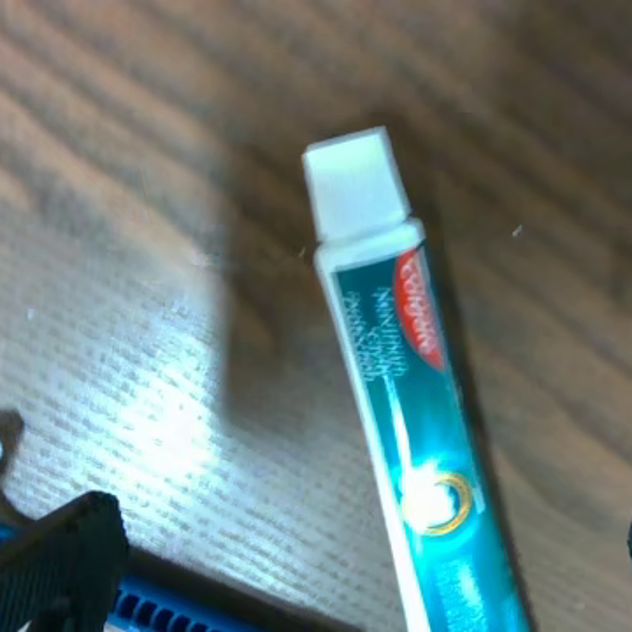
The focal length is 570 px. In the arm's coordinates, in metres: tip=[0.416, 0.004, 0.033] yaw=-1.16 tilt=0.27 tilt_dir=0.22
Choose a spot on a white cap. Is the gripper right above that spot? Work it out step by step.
White cap: at (357, 195)
Where the gripper would land: (350, 421)
Offset right in the picture ≈ 0.000 m
Offset up in the picture ≈ 0.053 m
Picture right, in the arm's axes = (cos(yaw), sin(yaw)) = (cos(-1.16), sin(-1.16)) = (0.399, -0.917)
Picture up, in the arm's axes = (-sin(yaw), cos(yaw)) = (0.917, 0.399)
Move = offset right × picture right + offset up × picture up = 0.000 × (0.399, -0.917) + 0.053 × (0.917, 0.399) = (0.049, 0.021) m
Target = tip + move = (0.416, 0.004) + (0.049, 0.021) = (0.465, 0.025) m
Distance to move = √(0.049² + 0.021²) = 0.053 m
Lined up (within 0.02 m)? 0.053 ≥ 0.02, so no
